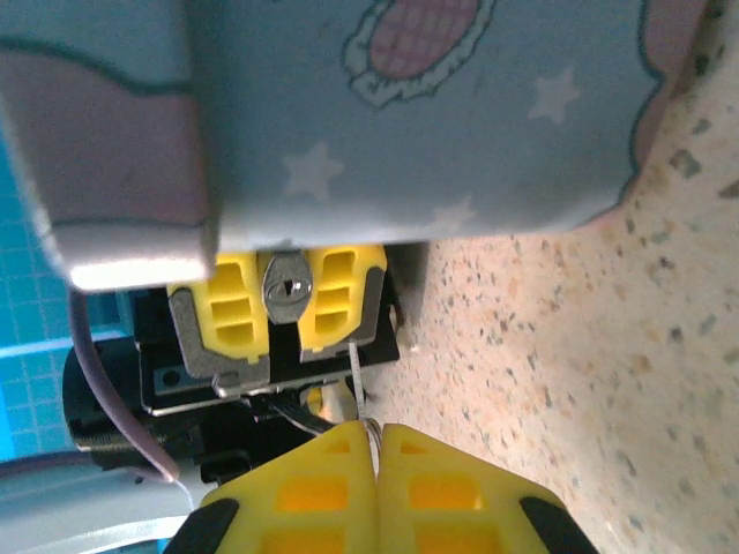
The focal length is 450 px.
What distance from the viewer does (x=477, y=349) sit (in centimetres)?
12.8

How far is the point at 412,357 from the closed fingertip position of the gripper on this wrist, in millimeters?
88

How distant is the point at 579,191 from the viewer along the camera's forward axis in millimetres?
62

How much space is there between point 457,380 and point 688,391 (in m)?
0.080

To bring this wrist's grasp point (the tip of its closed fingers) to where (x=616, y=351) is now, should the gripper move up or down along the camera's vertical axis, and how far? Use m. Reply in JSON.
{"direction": "up", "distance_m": 0.022}

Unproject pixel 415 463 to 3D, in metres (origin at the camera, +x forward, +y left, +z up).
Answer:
(0.074, -0.007, -0.030)

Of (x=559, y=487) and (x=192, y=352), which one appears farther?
(x=192, y=352)

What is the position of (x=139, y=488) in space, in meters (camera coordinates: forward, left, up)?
(0.249, 0.129, -0.115)

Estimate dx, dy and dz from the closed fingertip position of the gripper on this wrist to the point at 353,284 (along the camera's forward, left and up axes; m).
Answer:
(0.042, 0.007, 0.034)

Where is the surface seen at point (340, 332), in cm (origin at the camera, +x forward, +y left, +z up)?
(14.6, 1.0, -1.7)

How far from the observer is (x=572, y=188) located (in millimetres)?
62

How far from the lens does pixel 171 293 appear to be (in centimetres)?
11.9

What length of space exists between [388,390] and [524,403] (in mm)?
117

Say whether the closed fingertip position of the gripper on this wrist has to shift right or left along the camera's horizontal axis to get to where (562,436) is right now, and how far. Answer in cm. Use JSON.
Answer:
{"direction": "right", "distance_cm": 4.0}

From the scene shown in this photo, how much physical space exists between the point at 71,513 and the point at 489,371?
0.812ft

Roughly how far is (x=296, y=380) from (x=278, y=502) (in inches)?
3.80

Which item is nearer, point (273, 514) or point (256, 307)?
point (273, 514)

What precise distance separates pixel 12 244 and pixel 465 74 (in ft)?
2.512

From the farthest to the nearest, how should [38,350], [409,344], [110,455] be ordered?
[38,350]
[110,455]
[409,344]

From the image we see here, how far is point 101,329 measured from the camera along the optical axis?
659 millimetres

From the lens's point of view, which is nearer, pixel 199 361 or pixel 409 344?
pixel 199 361

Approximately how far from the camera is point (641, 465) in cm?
7.7

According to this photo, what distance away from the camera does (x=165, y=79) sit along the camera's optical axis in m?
0.040

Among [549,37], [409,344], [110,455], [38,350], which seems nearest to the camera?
[549,37]

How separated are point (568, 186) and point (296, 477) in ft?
0.196

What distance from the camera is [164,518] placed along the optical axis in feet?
0.811

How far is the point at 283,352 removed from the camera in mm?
164
